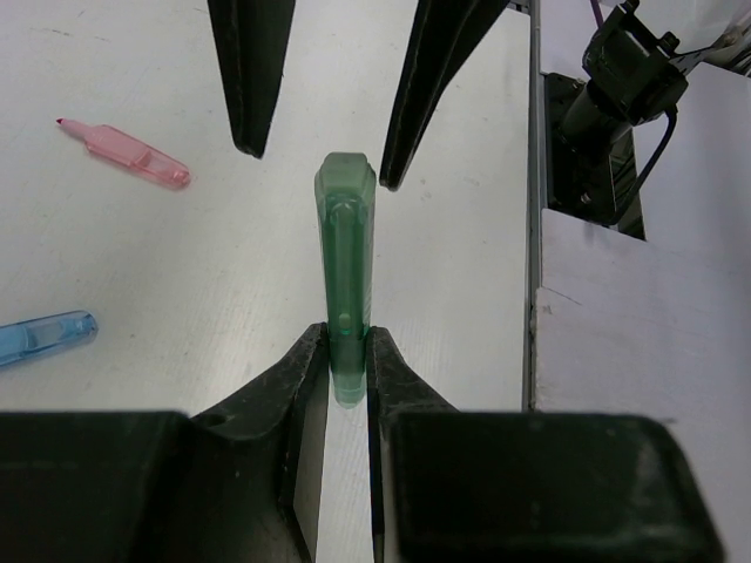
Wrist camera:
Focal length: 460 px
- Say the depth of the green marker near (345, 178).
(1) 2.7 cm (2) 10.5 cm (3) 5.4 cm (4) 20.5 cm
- 2
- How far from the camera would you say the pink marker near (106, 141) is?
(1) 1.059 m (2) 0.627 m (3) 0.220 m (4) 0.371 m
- 4
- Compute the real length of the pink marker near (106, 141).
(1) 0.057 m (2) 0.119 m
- 2
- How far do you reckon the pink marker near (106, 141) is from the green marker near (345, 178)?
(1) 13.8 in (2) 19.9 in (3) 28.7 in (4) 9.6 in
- 1
